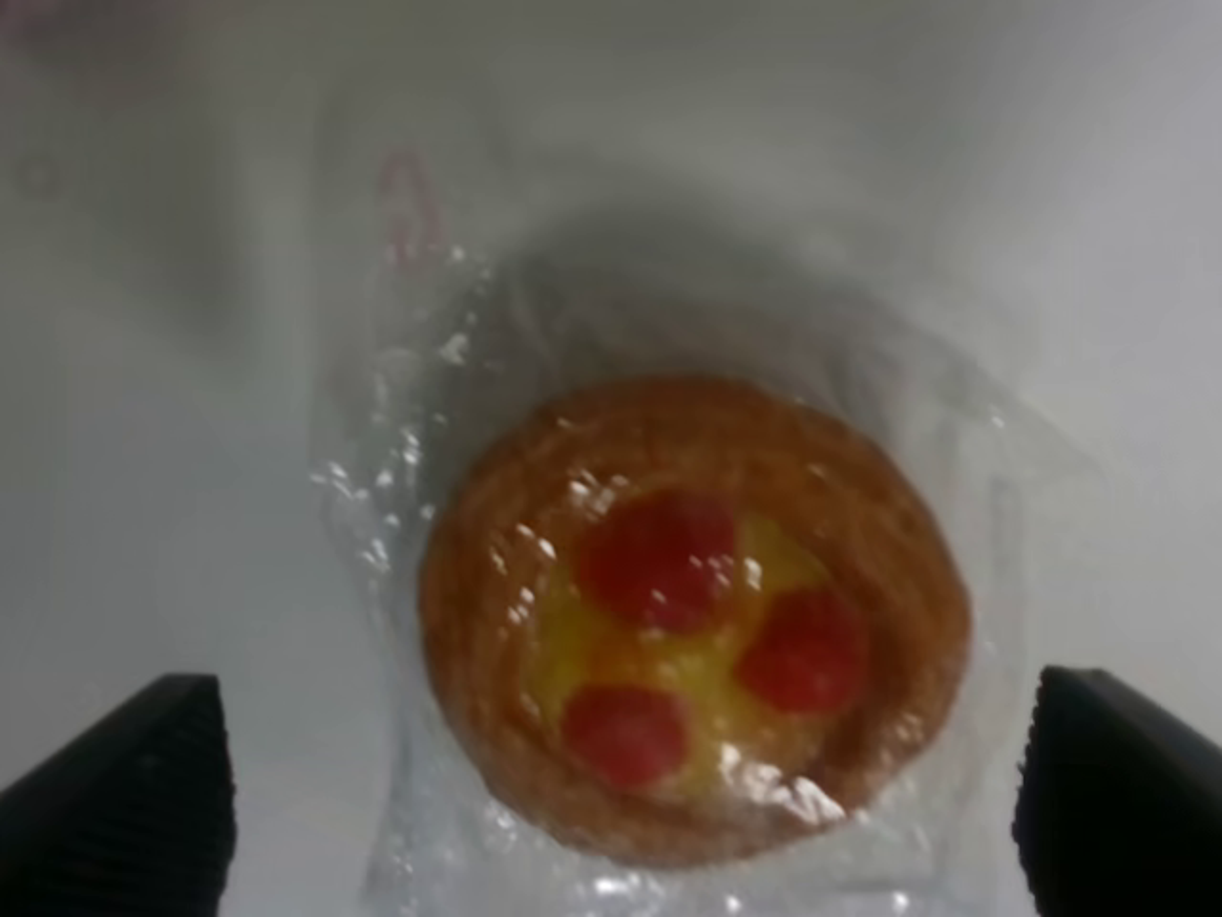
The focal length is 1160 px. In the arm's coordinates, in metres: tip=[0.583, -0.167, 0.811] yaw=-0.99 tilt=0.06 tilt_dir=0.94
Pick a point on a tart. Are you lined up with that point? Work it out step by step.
Tart: pixel (692, 619)
Where the gripper would land: (633, 637)
Error right in the image ≈ 0.007 m
Error up in the image ≈ 0.002 m
Image right, in the arm's axes = (cos(yaw), sin(yaw)) = (cos(-0.99), sin(-0.99)) = (0.549, -0.836)
Image up, in the arm's axes = (-sin(yaw), cos(yaw)) = (0.836, 0.549)
Move = error right × image right + error up × image up = 0.007 × (0.549, -0.836) + 0.002 × (0.836, 0.549) = (0.006, -0.005) m
Goal = tip + move = (0.583, -0.167) + (0.006, -0.005) = (0.589, -0.172) m
Length of the move = √(0.006² + (-0.005)²) = 0.008 m
Lined up (within 0.02 m)? 0.008 < 0.02, so yes
